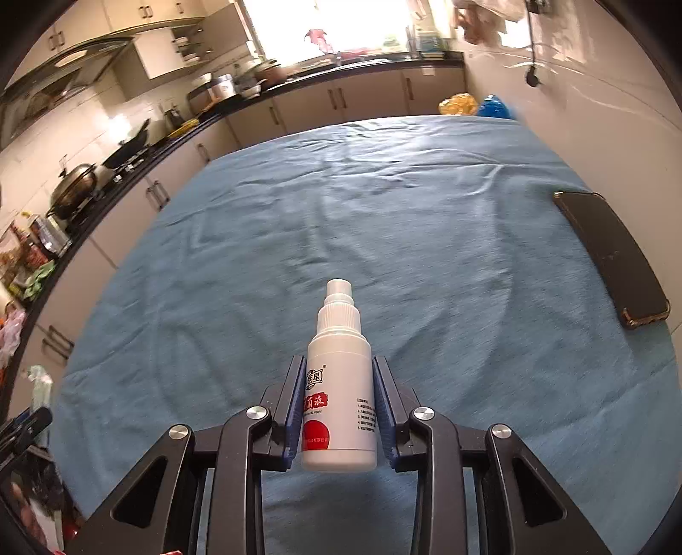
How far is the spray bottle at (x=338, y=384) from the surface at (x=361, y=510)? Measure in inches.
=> 2.8 inches
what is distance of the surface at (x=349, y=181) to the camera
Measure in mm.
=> 277 millimetres
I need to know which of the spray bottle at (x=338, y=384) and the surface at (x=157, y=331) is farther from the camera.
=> the surface at (x=157, y=331)
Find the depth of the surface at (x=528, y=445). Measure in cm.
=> 8.9 centimetres
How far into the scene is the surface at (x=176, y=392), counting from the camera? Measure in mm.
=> 163 millimetres
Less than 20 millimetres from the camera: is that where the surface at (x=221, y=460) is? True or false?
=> false
